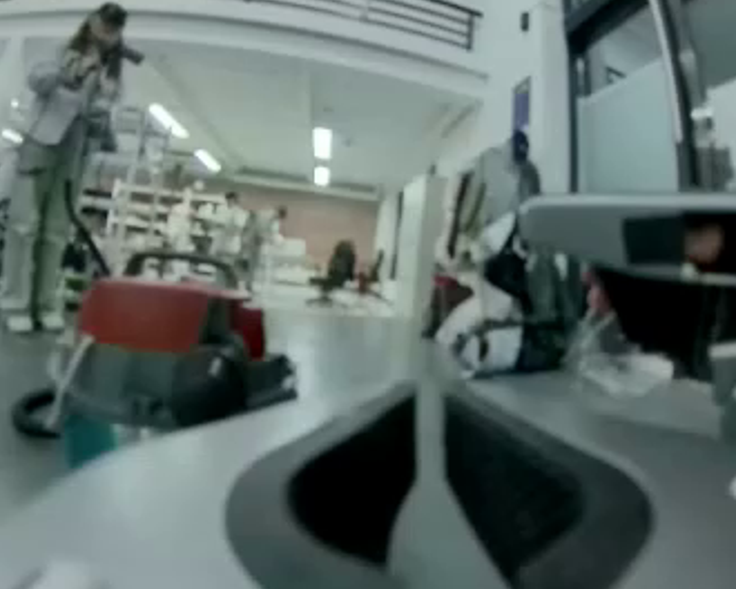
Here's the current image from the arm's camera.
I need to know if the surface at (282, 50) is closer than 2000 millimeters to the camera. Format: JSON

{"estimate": false}

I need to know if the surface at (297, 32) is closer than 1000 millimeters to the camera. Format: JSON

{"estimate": false}

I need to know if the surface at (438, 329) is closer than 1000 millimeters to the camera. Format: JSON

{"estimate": false}

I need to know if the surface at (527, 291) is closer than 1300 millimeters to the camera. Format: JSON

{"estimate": false}

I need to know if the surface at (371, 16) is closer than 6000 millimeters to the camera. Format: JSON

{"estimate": true}

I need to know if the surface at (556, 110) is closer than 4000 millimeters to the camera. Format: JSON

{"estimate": true}

